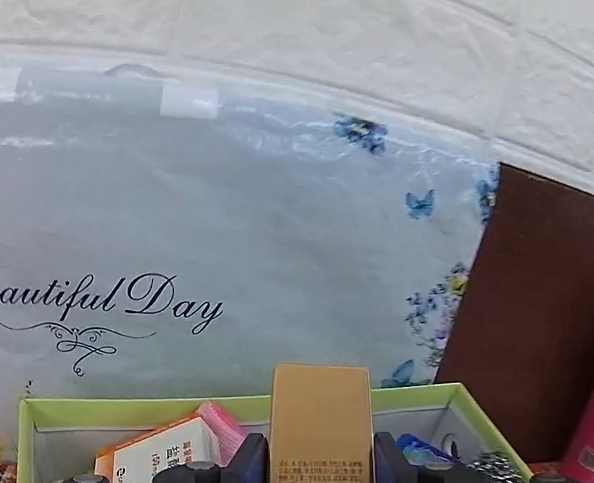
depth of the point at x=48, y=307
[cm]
27 centimetres
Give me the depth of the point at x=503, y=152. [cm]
32 centimetres
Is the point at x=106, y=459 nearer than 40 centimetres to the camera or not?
yep
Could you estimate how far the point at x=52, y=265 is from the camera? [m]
0.26 metres
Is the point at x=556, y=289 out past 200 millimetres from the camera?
yep
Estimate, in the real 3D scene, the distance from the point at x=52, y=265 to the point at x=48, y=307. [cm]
3 centimetres
